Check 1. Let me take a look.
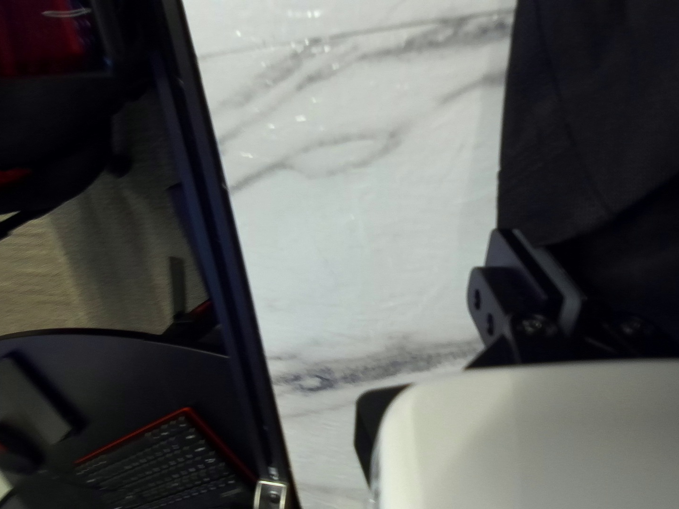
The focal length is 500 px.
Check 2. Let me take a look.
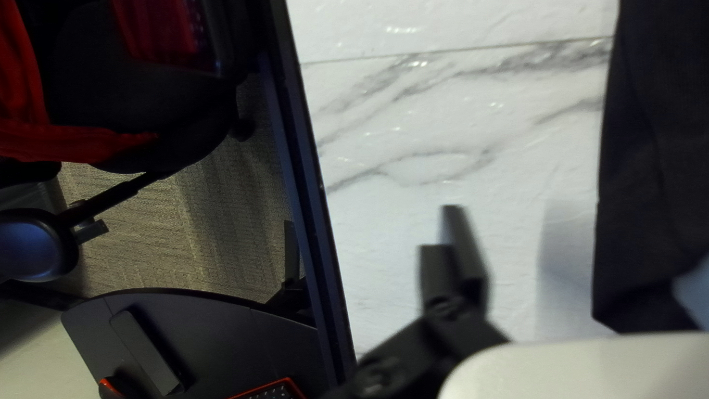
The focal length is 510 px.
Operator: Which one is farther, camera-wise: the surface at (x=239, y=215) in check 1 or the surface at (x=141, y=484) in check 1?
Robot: Between the surface at (x=239, y=215) in check 1 and the surface at (x=141, y=484) in check 1, the one lying at greater depth is the surface at (x=141, y=484) in check 1.
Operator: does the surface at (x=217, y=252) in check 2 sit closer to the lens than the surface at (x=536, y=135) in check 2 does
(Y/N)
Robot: N.
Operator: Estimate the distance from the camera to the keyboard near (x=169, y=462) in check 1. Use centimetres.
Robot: The range from the camera to the keyboard near (x=169, y=462) in check 1 is 62.7 cm.
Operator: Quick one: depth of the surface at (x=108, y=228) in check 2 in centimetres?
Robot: In camera coordinates, the surface at (x=108, y=228) in check 2 has a depth of 188.6 cm.
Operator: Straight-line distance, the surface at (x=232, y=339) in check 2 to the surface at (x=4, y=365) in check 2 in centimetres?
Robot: The segment joining the surface at (x=232, y=339) in check 2 and the surface at (x=4, y=365) in check 2 has a length of 159.8 cm.
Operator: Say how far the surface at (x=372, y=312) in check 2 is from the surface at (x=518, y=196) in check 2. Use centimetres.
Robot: A straight line from the surface at (x=372, y=312) in check 2 to the surface at (x=518, y=196) in check 2 would be 9.7 cm long.
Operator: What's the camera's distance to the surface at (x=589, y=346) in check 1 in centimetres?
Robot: The camera sees the surface at (x=589, y=346) in check 1 at a depth of 11.6 cm.
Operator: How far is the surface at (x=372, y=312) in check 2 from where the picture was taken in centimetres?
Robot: Looking through the camera, the surface at (x=372, y=312) in check 2 is about 24.8 cm away.
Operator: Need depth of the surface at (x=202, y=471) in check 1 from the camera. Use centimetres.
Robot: The camera sees the surface at (x=202, y=471) in check 1 at a depth of 61.2 cm.
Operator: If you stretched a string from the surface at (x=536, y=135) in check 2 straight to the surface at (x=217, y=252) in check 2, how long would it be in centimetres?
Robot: Straight-line distance, the surface at (x=536, y=135) in check 2 to the surface at (x=217, y=252) in check 2: 161.0 cm.
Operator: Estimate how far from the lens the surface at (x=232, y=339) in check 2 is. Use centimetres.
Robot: The range from the camera to the surface at (x=232, y=339) in check 2 is 64.1 cm.
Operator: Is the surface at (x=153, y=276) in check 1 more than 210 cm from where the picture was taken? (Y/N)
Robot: N.
